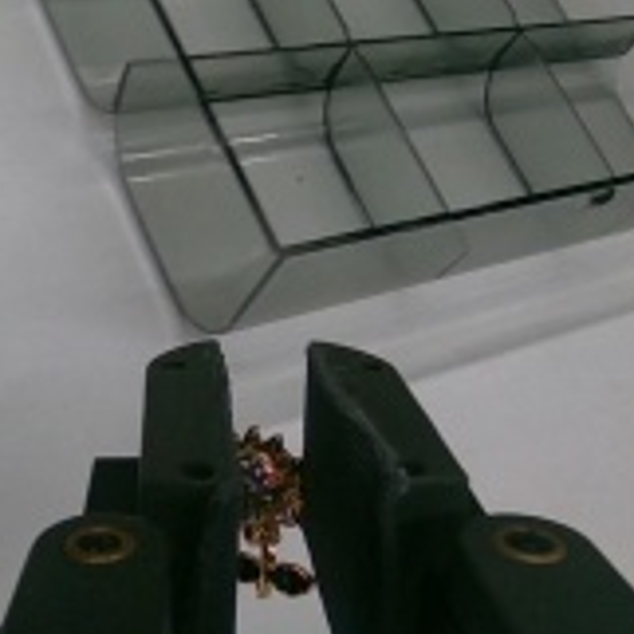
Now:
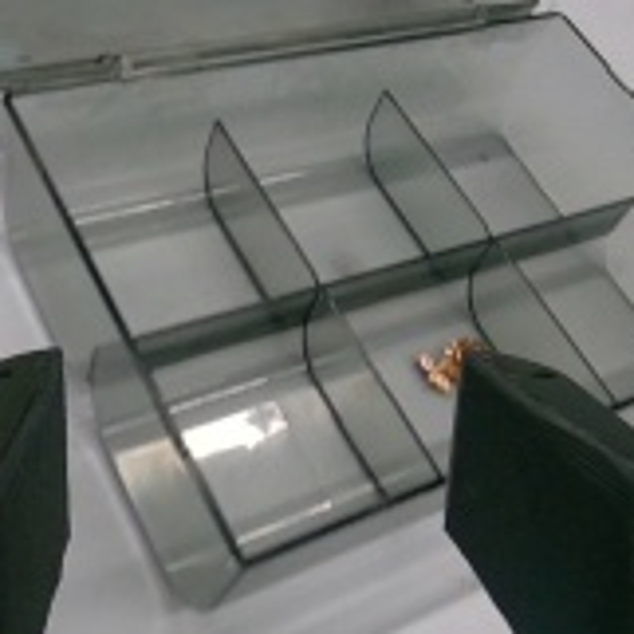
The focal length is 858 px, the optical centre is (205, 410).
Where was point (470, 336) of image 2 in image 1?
[483, 134]
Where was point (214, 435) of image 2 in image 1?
hidden
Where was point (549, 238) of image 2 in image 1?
[569, 45]
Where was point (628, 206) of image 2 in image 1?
out of view
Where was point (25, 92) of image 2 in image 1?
out of view
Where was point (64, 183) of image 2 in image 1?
out of view
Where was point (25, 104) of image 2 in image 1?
out of view
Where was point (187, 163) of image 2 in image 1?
out of view
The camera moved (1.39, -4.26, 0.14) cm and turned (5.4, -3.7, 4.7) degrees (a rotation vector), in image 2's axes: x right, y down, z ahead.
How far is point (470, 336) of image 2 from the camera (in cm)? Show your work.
Match in image 1: (483, 134)
Lens distortion: small
Without the rotation = (483, 134) rotated by (-5.4, 3.7, -4.7) degrees = (517, 192)
Disparity in y = 192 - 336 = -144 px
Pixels from centre = 192 - 410 = -218 px
Depth = (focal length * move down - pixels from centre * move ahead) / disparity = (858 * (-4.26) - (-218) * 0.14) / (-144) = (-3655.08 - (-30.52)) / (-144) = -3624.56 / (-144) = 25.2 cm
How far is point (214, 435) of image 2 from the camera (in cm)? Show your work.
Match in image 1: hidden, so can't triangulate
Depth by eye ~ 21.5 cm
